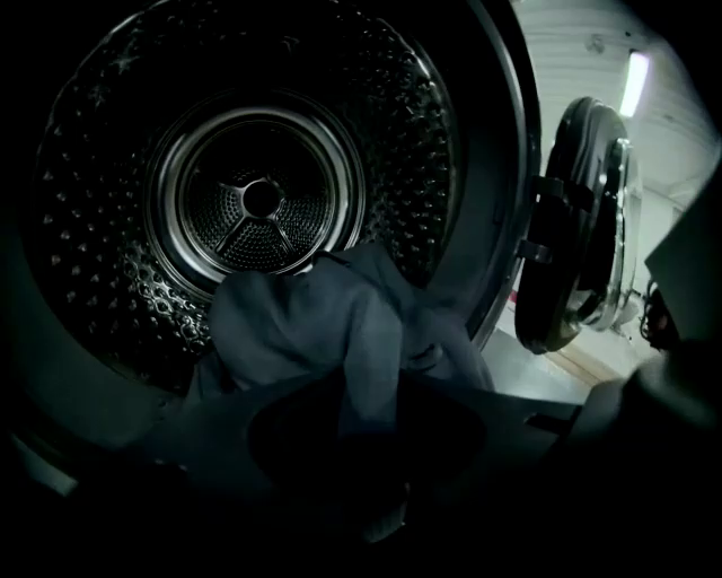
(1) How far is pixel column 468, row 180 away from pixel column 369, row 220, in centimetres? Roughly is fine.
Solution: 36 cm
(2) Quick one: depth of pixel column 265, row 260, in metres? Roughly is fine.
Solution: 0.45 m
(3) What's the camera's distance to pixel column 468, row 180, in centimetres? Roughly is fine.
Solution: 15 cm
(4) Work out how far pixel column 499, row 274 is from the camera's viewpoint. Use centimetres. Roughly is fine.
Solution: 15 cm
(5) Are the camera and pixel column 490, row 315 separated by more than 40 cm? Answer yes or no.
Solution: No
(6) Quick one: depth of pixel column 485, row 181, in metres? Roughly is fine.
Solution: 0.14 m
